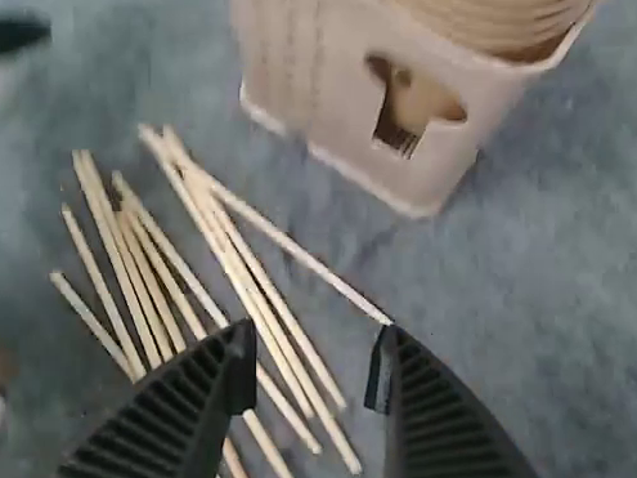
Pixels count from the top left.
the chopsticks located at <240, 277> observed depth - 33cm
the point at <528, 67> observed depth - 21cm
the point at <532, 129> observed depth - 35cm
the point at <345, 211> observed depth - 34cm
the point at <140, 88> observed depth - 35cm
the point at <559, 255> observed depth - 34cm
